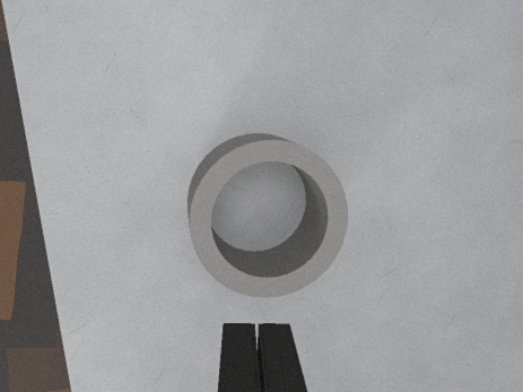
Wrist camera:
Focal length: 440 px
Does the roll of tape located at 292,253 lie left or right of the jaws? right
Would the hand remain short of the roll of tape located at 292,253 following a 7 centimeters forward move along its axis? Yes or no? yes
